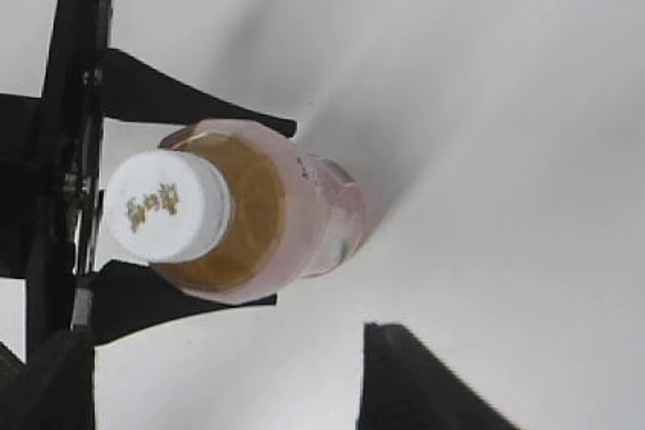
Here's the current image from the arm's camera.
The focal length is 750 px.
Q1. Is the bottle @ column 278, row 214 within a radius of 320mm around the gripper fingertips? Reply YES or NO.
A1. YES

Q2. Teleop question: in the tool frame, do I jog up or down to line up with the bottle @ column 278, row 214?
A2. down

